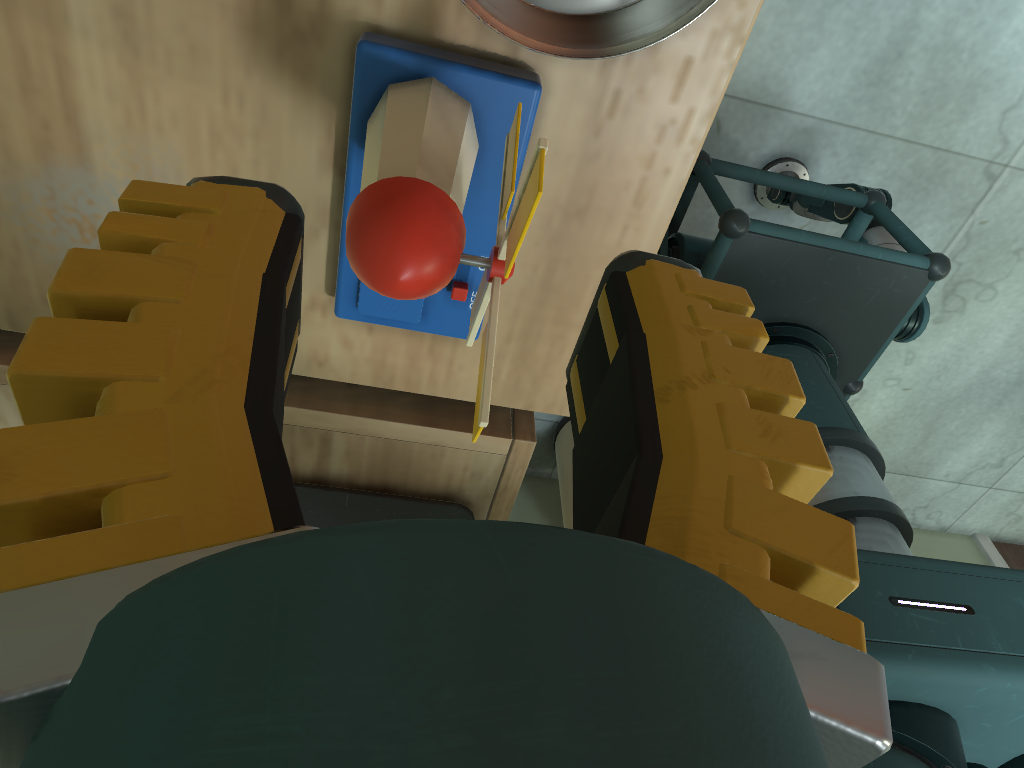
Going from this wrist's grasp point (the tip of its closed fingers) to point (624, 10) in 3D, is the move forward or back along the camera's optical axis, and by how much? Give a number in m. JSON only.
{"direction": "forward", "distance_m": 0.197}

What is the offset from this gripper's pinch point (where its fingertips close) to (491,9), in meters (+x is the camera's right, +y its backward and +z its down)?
(0.002, -0.176, -0.152)

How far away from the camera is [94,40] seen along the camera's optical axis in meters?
0.328

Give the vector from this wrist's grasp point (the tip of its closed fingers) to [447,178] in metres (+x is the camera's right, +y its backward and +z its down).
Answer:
(-0.015, -0.154, -0.072)

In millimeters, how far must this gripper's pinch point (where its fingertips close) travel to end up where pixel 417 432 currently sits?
397

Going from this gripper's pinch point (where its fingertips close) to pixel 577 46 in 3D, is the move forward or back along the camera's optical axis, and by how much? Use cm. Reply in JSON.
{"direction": "forward", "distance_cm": 18.5}

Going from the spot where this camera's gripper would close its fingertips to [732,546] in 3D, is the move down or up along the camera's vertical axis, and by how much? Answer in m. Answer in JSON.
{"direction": "down", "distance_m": 0.027}

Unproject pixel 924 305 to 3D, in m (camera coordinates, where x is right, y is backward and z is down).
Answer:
(0.572, -0.942, -0.109)

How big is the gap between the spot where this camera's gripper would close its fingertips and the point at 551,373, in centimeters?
35.9

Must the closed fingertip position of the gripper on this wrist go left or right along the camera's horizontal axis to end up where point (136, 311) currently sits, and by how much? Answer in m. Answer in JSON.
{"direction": "left", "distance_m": 0.033}

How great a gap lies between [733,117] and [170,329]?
1.266 meters

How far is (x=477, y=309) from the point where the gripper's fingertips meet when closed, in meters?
0.177

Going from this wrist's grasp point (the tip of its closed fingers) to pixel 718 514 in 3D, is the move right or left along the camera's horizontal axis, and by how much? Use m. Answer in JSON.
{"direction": "right", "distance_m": 0.034}

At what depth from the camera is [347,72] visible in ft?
1.120

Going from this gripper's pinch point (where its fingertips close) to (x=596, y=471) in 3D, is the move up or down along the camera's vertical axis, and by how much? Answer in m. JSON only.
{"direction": "down", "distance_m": 0.023}

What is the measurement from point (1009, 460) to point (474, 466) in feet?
6.043

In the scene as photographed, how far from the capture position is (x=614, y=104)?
356mm

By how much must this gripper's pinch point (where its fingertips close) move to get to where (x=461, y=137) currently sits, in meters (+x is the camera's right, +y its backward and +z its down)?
(-0.012, -0.185, -0.100)

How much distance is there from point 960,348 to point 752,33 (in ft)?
2.975

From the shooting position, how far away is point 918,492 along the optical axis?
1.864m
